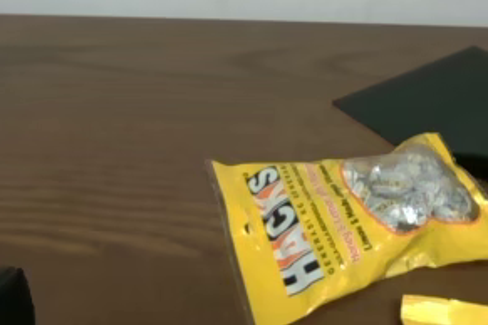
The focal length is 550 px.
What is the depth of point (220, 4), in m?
0.631
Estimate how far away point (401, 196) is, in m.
0.318
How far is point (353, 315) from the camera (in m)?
0.287
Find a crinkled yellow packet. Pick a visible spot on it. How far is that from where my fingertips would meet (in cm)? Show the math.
Where the fingertips would meet: at (272, 297), depth ≈ 9.5 cm
Crinkled yellow packet: at (337, 223), depth ≈ 30.0 cm
Ahead = object depth - fingertip depth = 30.0 - 9.5 = 20.5 cm
Right of the fingertips ≈ 3.4 cm
Down from the fingertips ≈ 3.2 cm
Distance = √(ahead² + right² + down²) = √(20.5² + 3.4² + 3.2²) = 21.0 cm
